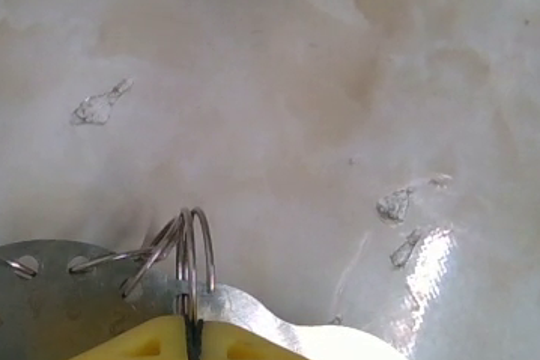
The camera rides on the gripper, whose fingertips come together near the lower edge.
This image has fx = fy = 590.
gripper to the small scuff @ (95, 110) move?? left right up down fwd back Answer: Left by 2.3 centimetres, up by 1.8 centimetres and forward by 5.4 centimetres.
